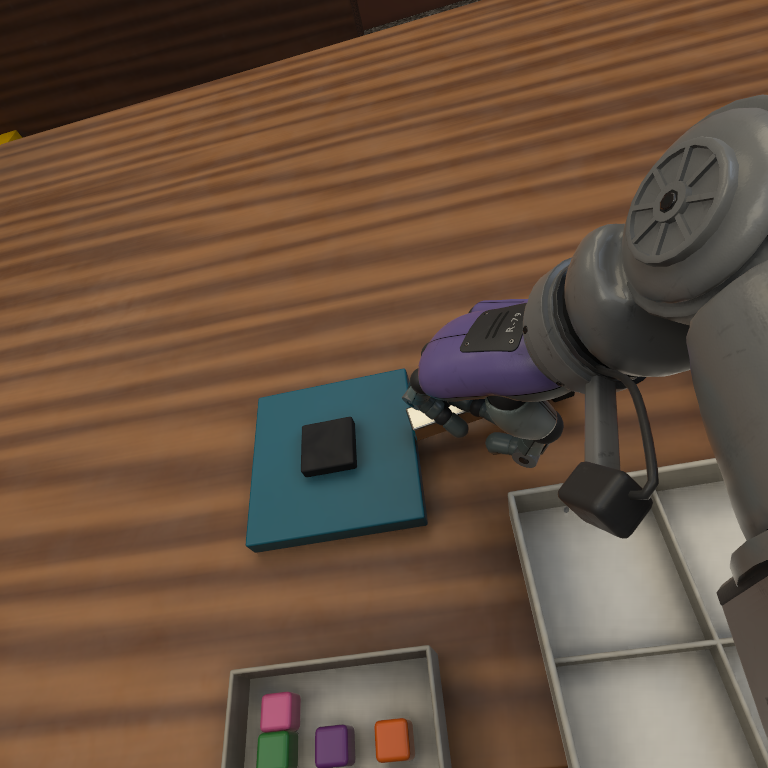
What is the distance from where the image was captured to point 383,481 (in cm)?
39.4

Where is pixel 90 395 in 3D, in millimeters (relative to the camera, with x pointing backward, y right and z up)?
(-553, -318, -12)

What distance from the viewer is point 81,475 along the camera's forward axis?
1.610 ft

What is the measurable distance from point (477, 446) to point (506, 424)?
13.2 cm

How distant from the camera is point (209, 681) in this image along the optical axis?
356 millimetres

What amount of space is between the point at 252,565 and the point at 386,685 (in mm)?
138

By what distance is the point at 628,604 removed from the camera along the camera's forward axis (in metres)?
0.32

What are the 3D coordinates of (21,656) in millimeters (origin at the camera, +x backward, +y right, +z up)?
(-398, -283, -213)

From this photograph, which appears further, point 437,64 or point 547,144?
point 437,64

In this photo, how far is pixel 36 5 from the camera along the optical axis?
1565 millimetres

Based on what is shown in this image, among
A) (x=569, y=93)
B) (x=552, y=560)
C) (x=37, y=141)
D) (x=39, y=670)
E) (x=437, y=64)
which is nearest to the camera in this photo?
(x=552, y=560)

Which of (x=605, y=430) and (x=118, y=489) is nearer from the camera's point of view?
(x=605, y=430)

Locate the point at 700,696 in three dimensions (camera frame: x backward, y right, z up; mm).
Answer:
(-286, 177, -175)

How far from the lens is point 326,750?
0.29m

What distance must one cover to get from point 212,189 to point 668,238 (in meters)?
0.72

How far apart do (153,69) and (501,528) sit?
1.99 metres

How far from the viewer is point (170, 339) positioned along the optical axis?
57.6 centimetres

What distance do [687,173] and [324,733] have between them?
0.33 metres

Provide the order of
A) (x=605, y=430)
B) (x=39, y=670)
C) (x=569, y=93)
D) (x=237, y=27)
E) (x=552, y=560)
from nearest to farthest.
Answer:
(x=605, y=430), (x=552, y=560), (x=39, y=670), (x=569, y=93), (x=237, y=27)

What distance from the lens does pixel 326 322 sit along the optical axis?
21.05 inches

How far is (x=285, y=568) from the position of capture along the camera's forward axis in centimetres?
39.0

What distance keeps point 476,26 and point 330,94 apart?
0.908 ft
